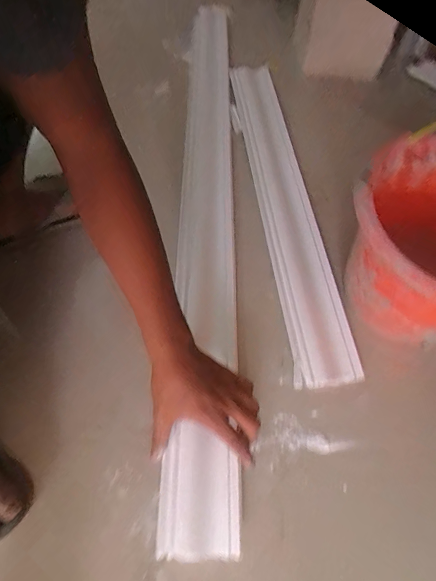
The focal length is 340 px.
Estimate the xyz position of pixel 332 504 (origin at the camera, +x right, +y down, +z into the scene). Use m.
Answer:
(0.140, 0.263, 0.412)

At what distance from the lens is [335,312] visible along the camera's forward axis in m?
0.532

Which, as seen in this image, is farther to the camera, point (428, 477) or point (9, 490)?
point (428, 477)

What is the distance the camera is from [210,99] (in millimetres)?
847

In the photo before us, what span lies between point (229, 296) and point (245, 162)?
0.332 metres

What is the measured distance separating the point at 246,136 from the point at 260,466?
2.130ft

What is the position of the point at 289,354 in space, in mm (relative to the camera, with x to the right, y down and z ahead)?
(106, 94, 501)

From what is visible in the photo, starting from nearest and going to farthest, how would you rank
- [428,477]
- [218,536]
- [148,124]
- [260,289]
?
[218,536] < [428,477] < [260,289] < [148,124]

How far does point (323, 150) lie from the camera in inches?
35.76

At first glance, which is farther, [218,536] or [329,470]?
[329,470]

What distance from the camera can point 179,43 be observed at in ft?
3.293

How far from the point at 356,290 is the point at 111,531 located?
44.5cm

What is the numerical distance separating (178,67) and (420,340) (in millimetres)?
900

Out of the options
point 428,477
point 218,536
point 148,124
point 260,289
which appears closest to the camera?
point 218,536

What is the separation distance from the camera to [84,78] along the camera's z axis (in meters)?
0.325

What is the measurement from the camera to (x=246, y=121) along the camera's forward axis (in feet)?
2.574

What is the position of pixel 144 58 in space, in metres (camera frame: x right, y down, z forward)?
(-0.194, -0.617, 0.934)

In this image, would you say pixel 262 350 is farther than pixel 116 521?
Yes

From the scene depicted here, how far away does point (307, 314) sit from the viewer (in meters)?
0.532

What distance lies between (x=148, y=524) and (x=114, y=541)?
0.133 ft

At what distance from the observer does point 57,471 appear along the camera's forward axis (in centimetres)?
40.9

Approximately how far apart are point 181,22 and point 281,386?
110.8 centimetres

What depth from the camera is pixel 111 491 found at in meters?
0.397
